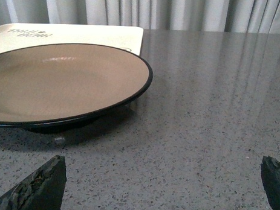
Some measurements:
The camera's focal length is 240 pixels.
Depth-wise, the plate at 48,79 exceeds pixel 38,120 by 140mm.
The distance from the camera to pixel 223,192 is 192mm.
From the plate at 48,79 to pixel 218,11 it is 552mm.
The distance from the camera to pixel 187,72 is 425mm.
